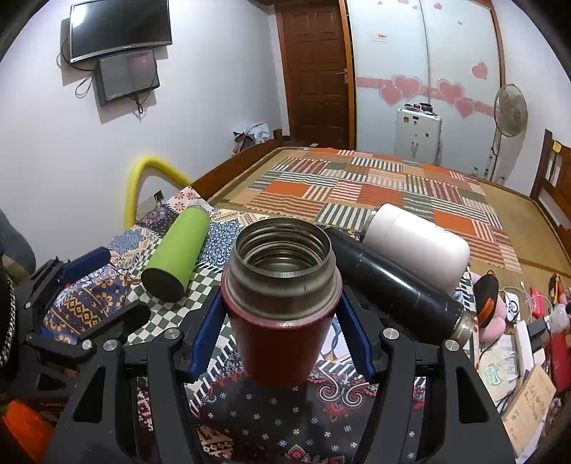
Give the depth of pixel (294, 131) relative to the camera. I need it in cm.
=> 274.5 cm
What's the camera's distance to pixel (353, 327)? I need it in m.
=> 0.085 m
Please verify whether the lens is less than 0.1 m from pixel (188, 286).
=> No
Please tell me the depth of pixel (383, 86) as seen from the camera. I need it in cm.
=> 147.3 cm
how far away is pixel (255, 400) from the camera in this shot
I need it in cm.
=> 16.7 cm
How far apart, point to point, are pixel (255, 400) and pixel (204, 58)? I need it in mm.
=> 2024 mm
